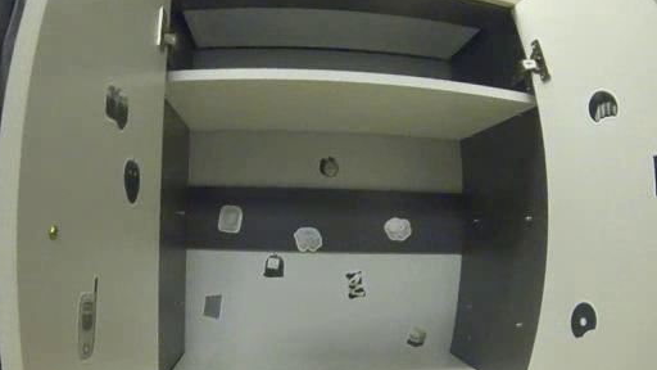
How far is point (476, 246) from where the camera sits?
0.648m

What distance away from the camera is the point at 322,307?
26.03 inches

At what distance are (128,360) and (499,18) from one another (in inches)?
26.90

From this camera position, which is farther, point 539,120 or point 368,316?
point 368,316

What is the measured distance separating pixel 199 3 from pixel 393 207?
1.554 ft

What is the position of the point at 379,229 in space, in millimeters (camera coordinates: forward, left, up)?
(691, -88, -82)

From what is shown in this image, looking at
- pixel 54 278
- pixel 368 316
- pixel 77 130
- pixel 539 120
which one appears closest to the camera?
pixel 54 278

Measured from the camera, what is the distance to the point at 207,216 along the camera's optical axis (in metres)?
0.654

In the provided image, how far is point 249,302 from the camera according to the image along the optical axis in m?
0.646

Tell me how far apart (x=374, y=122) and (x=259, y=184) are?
0.721 feet

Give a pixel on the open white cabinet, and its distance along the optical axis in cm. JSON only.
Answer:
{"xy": [334, 102], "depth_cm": 54.6}

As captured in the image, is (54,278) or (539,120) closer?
(54,278)

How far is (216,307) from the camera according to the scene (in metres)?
0.638

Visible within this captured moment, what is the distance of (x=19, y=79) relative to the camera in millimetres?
153

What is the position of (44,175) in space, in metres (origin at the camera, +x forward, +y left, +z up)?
(0.171, 0.141, 0.010)

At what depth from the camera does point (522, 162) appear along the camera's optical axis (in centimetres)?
52.9

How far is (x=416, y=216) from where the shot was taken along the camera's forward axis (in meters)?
0.704

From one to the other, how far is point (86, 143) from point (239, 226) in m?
0.451
